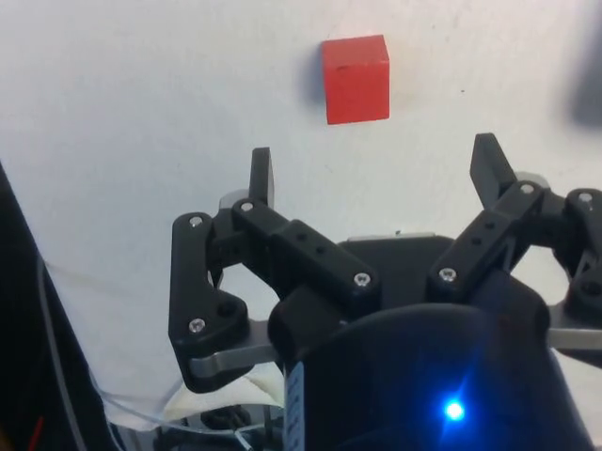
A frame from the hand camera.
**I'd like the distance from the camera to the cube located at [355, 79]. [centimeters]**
43.0

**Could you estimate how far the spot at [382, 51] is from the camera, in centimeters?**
43.4

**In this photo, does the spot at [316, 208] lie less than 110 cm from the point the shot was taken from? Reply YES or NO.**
YES

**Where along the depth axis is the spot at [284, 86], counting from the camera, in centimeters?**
49.2

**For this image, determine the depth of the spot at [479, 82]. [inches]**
19.2

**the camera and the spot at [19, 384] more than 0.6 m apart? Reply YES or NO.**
YES

